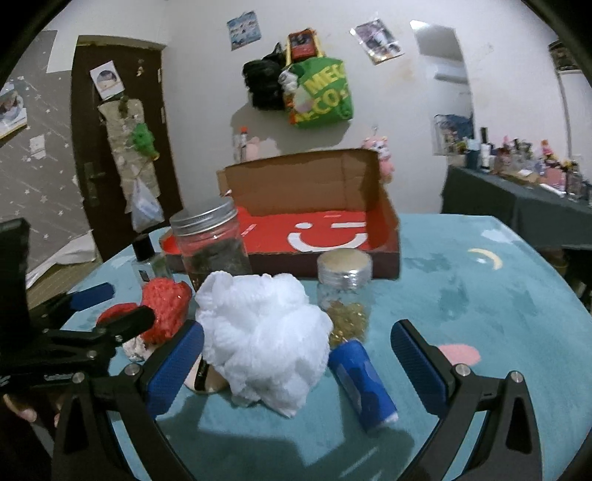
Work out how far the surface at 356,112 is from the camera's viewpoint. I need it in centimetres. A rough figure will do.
That's 102 cm.

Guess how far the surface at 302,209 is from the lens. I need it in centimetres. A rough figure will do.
Roughly 51 cm.

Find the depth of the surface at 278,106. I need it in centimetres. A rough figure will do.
It's about 101 cm away.

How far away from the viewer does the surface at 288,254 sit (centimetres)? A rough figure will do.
Around 26 cm.

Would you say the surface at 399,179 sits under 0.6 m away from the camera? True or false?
false

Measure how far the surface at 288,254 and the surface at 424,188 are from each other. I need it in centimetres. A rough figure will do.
I'd say 120 cm.

